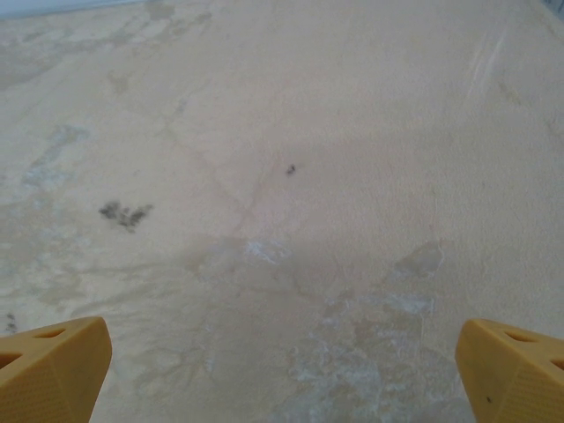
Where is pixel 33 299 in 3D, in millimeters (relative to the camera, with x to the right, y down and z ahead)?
(-125, 45, 174)

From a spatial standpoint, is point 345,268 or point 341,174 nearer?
point 345,268

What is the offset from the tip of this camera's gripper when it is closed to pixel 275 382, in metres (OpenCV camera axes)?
(-0.003, 0.037, 0.048)

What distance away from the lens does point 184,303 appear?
0.542 feet

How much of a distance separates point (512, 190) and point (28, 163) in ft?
0.98

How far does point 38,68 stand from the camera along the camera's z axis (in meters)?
0.30

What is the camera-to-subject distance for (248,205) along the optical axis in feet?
0.64

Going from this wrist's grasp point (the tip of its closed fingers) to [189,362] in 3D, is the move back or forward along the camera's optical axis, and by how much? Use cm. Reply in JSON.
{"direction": "forward", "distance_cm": 5.6}

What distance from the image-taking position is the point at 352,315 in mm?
155

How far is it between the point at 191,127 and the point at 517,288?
0.21 m

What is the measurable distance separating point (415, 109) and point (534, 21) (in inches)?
5.54

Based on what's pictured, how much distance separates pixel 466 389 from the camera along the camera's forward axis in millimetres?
90

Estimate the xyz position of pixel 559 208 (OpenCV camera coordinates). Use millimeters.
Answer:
(142, -1, 175)

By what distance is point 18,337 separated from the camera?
0.08m

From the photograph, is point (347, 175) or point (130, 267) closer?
point (130, 267)

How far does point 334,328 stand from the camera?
15.2 centimetres

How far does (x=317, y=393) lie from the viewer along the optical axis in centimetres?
13.8

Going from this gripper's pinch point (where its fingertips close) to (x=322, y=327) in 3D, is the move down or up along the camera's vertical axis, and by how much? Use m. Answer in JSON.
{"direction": "down", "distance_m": 0.018}

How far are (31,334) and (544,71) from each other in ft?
1.01

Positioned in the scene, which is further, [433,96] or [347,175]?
[433,96]

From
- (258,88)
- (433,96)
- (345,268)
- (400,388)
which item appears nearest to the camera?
(400,388)

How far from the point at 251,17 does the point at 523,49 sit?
220 millimetres

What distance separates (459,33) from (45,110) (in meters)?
0.33

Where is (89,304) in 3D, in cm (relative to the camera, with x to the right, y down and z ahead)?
(-9.4, 4.7, 17.0)

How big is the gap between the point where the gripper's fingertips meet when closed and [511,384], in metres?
0.05

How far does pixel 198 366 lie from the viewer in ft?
0.49

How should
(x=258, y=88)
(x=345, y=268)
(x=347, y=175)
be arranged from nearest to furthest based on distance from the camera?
(x=345, y=268), (x=347, y=175), (x=258, y=88)
